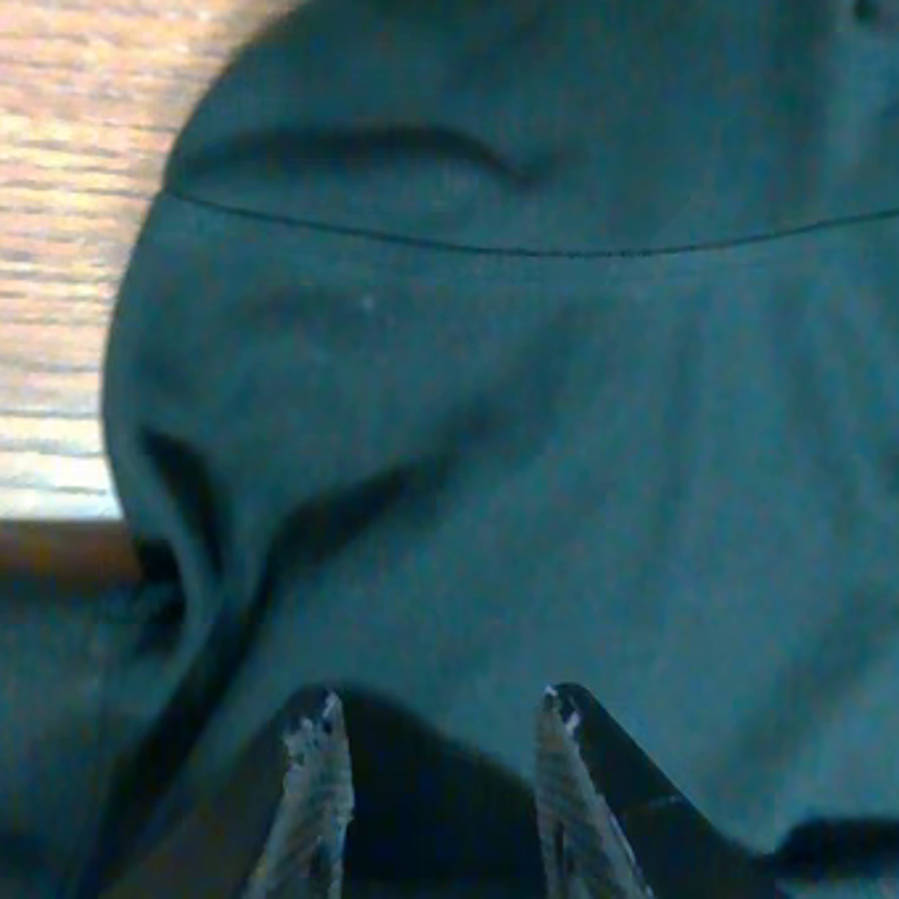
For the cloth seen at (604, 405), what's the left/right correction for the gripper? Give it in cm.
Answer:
Approximately 4.3 cm to the right.
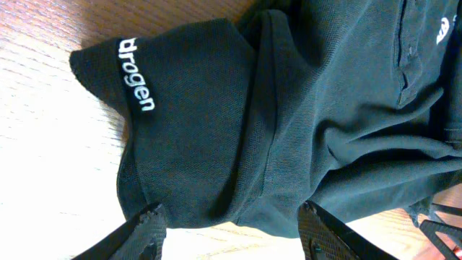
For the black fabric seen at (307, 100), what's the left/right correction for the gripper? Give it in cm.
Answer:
Approximately 4.2 cm to the right.
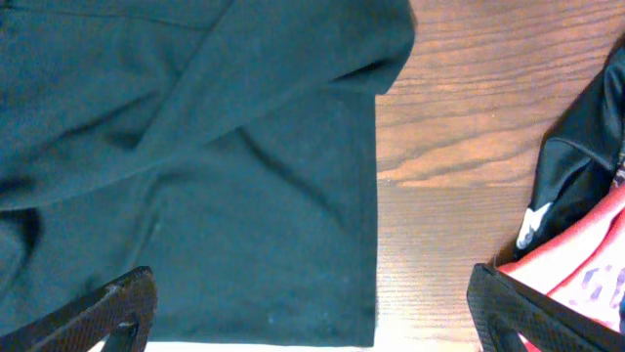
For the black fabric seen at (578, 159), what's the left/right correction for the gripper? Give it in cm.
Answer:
Approximately 21.8 cm to the right.
